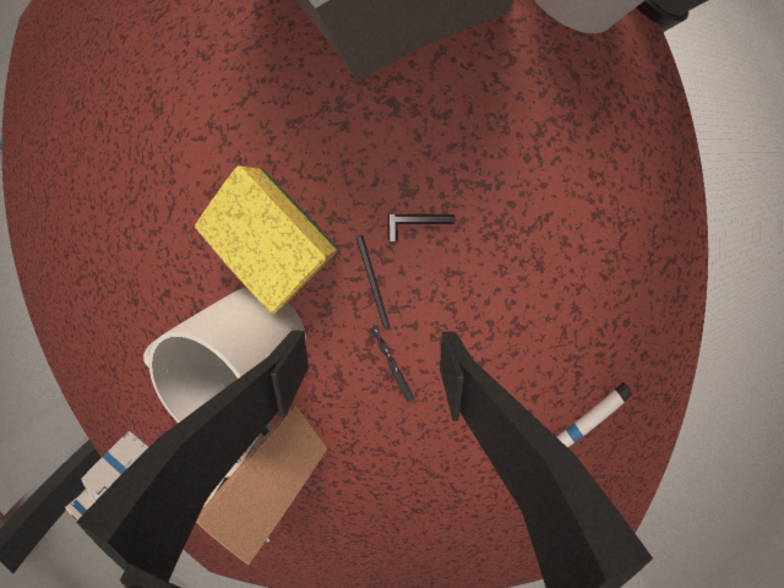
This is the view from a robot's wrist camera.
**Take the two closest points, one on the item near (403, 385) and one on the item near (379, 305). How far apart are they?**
0.3 cm

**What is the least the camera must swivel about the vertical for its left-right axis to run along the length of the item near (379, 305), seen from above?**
74 degrees

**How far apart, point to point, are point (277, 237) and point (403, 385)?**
15.5 cm

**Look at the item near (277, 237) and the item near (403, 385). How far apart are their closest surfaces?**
6.0 cm

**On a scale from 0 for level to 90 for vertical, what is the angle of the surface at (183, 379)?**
90 degrees

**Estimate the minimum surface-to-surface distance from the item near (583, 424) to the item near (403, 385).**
15.3 cm

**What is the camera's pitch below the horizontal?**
72 degrees

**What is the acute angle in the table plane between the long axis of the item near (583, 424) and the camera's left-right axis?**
45 degrees

